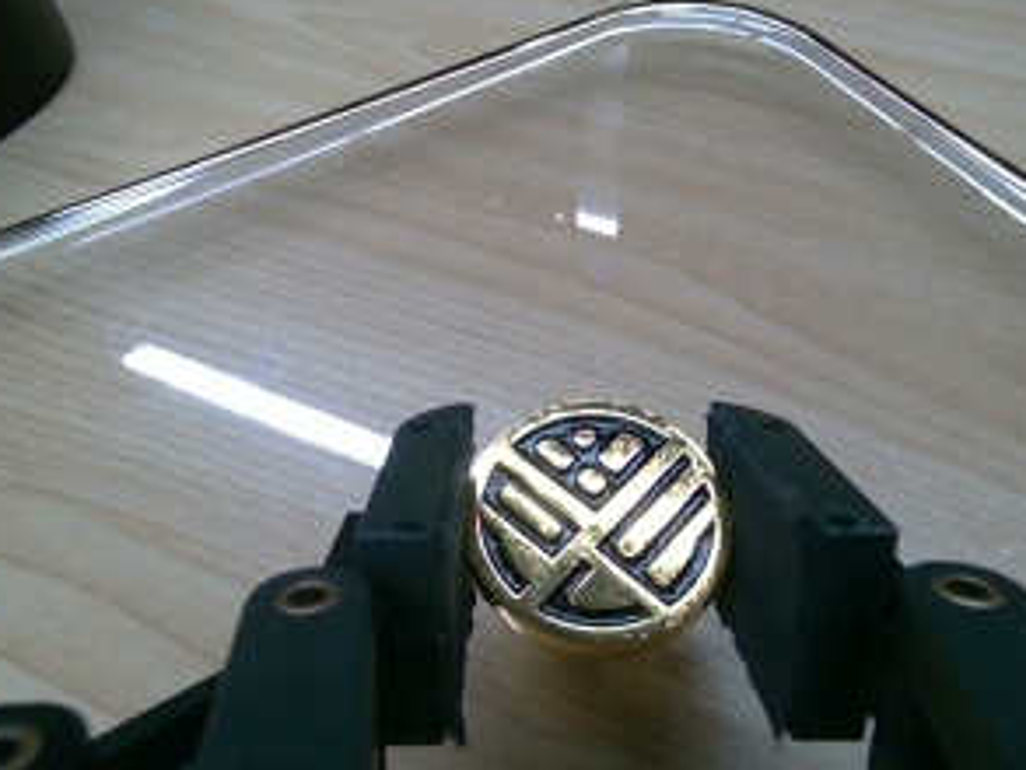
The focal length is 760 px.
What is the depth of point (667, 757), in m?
0.110
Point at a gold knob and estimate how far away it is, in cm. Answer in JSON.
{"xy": [593, 516], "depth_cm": 8.5}
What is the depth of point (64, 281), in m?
0.167
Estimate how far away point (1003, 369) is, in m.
0.148
